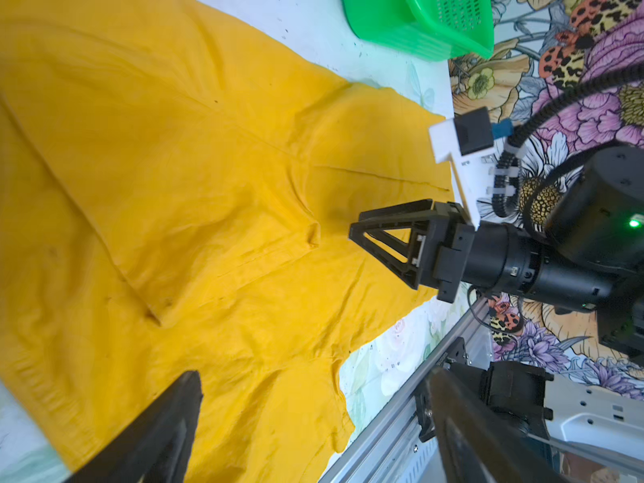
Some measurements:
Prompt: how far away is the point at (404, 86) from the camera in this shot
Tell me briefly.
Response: Estimated at 45.3 cm.

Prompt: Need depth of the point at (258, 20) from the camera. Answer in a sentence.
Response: Its depth is about 25.1 cm.

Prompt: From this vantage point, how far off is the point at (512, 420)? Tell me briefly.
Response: Estimated at 38.2 cm.

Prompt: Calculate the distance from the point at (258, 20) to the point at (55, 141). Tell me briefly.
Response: Straight line: 20.0 cm.

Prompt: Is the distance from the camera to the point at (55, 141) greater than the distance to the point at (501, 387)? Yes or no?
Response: No.

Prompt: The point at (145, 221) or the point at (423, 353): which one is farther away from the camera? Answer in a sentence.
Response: The point at (423, 353) is the more distant one.

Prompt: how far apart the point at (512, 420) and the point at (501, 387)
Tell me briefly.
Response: 3.7 cm

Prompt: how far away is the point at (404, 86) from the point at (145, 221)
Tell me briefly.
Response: approx 44.3 cm

